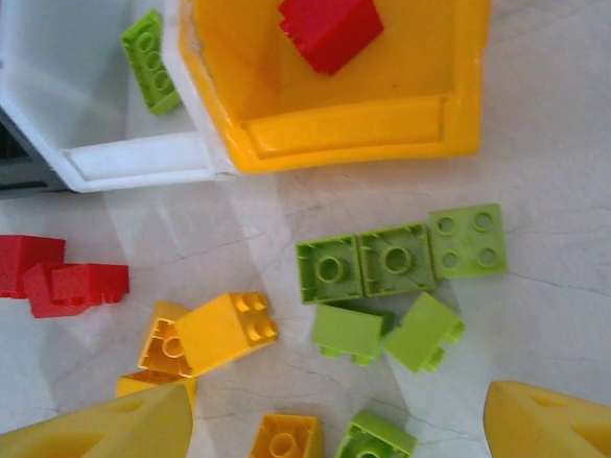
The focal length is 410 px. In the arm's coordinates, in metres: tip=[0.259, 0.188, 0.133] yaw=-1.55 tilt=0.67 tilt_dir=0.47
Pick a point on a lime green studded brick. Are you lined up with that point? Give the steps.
Lime green studded brick: pixel (465, 235)
Where the gripper would land if lowered straight down: (404, 356)
Error right in the picture ~ 0.028 m
Error up in the picture ~ 0.052 m
Picture right, in the arm's axes = (cos(yaw), sin(yaw)) = (cos(-1.55), sin(-1.55)) = (0.021, -1.000)
Picture up, in the arm's axes = (-sin(yaw), cos(yaw)) = (1.000, 0.021)
Move = error right * picture right + error up * picture up = 0.028 * (0.021, -1.000) + 0.052 * (1.000, 0.021) = (0.053, -0.027) m
Target = tip + move = (0.259, 0.188) + (0.053, -0.027) = (0.312, 0.161) m
Length of the move = sqrt(0.053**2 + (-0.027)**2) = 0.059 m
Lined up (within 0.02 m)? 0.059 >= 0.02, so no
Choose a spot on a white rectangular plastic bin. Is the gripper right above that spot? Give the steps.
White rectangular plastic bin: pixel (70, 94)
Where the gripper would land if lowered straight down: (404, 356)
Error right in the picture ~ -0.191 m
Error up in the picture ~ 0.150 m
Picture right, in the arm's axes = (cos(yaw), sin(yaw)) = (cos(-1.55), sin(-1.55)) = (0.021, -1.000)
Picture up, in the arm's axes = (-sin(yaw), cos(yaw)) = (1.000, 0.021)
Move = error right * picture right + error up * picture up = -0.191 * (0.021, -1.000) + 0.150 * (1.000, 0.021) = (0.146, 0.194) m
Target = tip + move = (0.259, 0.188) + (0.146, 0.194) = (0.405, 0.382) m
Length of the move = sqrt(0.146**2 + 0.194**2) = 0.243 m
Lined up (within 0.02 m)? 0.243 >= 0.02, so no
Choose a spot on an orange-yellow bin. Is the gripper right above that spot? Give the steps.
Orange-yellow bin: pixel (404, 101)
Where the gripper would land if lowered straight down: (404, 356)
Error right in the picture ~ 0.007 m
Error up in the picture ~ 0.107 m
Picture right, in the arm's axes = (cos(yaw), sin(yaw)) = (cos(-1.55), sin(-1.55)) = (0.021, -1.000)
Picture up, in the arm's axes = (-sin(yaw), cos(yaw)) = (1.000, 0.021)
Move = error right * picture right + error up * picture up = 0.007 * (0.021, -1.000) + 0.107 * (1.000, 0.021) = (0.107, -0.005) m
Target = tip + move = (0.259, 0.188) + (0.107, -0.005) = (0.366, 0.183) m
Length of the move = sqrt(0.107**2 + (-0.005)**2) = 0.107 m
Lined up (within 0.02 m)? 0.107 >= 0.02, so no
